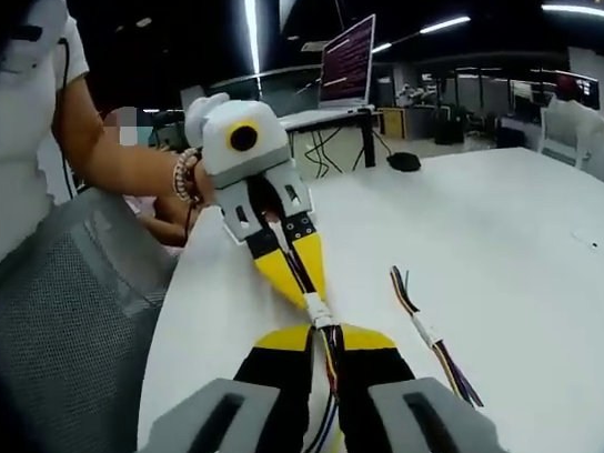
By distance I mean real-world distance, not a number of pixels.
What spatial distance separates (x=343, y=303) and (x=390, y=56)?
20.108 ft

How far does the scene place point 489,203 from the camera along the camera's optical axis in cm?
30.4

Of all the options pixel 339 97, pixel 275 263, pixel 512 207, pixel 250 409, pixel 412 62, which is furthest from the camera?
pixel 412 62

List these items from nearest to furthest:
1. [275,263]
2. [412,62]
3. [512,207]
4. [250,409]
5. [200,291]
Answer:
1. [250,409]
2. [275,263]
3. [200,291]
4. [512,207]
5. [412,62]

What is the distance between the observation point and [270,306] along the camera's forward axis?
222 millimetres

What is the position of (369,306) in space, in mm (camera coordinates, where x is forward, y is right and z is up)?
(198, 60, -73)

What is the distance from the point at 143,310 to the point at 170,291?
0.048 metres

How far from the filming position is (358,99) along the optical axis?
48.3cm

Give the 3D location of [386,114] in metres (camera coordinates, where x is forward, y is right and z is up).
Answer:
(4.293, 1.747, 2.350)

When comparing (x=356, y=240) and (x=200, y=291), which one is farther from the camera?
(x=356, y=240)

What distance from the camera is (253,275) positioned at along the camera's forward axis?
270mm

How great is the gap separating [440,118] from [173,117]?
249.50 inches

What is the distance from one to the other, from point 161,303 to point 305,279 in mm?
226

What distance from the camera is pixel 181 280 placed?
28.3 centimetres

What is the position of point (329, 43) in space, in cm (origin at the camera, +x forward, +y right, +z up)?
(61.3, 7.9, 61.7)

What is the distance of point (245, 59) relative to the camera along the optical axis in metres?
4.322

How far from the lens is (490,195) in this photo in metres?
0.327

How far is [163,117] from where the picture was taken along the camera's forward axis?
188.53 inches

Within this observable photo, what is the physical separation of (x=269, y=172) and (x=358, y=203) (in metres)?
0.223

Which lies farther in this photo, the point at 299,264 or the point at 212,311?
the point at 212,311

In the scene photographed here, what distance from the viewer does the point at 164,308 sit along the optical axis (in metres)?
0.238

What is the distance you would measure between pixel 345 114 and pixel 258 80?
18.945ft

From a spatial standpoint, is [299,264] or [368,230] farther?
[368,230]
